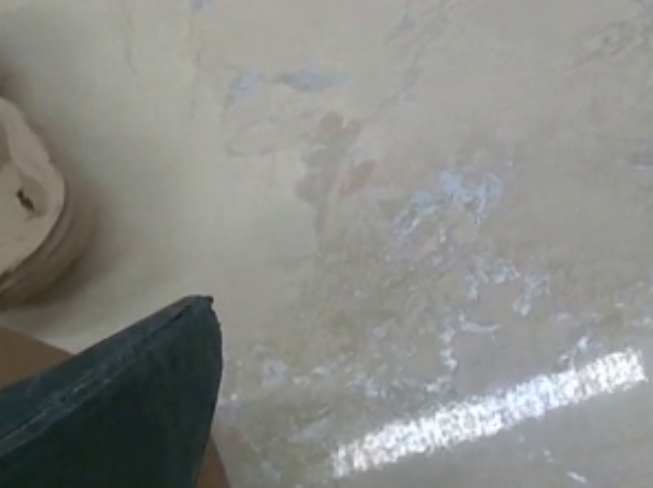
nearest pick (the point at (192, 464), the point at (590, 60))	point at (192, 464)
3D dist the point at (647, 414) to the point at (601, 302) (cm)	6.4
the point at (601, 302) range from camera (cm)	45.6
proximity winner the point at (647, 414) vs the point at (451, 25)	point at (647, 414)
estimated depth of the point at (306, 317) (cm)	48.6
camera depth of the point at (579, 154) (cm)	48.5
